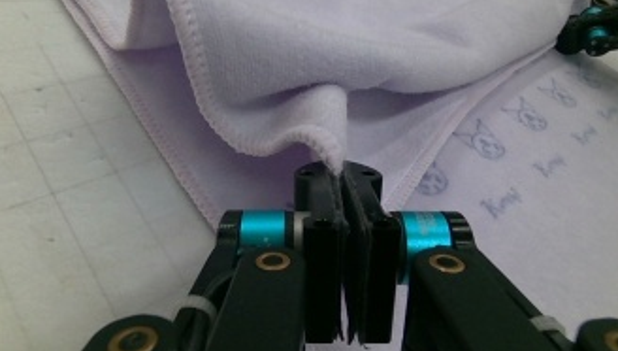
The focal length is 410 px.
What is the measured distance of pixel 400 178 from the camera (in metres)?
0.18

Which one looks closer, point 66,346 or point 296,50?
point 66,346

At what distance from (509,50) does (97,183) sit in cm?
25.4

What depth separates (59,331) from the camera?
102mm

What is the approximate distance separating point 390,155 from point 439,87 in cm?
5.5

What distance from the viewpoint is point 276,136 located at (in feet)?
0.42

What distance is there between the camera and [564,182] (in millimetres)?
219

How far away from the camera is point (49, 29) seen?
170 millimetres

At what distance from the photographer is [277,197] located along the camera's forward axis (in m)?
0.15

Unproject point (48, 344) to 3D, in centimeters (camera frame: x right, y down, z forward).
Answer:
(-6.6, 4.2, 9.9)

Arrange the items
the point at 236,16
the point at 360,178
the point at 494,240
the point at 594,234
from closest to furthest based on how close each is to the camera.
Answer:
the point at 360,178 → the point at 236,16 → the point at 494,240 → the point at 594,234

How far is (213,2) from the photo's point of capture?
0.389 ft

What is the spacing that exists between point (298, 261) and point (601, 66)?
0.38 m

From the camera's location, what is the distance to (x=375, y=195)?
9.0cm

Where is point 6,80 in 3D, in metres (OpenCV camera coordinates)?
(-0.112, -0.035, 0.146)

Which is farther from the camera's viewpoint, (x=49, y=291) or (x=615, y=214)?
(x=615, y=214)

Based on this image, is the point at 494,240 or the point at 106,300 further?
the point at 494,240

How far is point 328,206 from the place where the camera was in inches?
3.36

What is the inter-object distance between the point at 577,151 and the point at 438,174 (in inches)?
4.40

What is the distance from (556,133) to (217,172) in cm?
21.0

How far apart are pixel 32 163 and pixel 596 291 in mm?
222

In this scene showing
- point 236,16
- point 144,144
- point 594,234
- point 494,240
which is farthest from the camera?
point 594,234

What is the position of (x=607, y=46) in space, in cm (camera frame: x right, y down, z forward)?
(22.3, -9.6, 31.1)
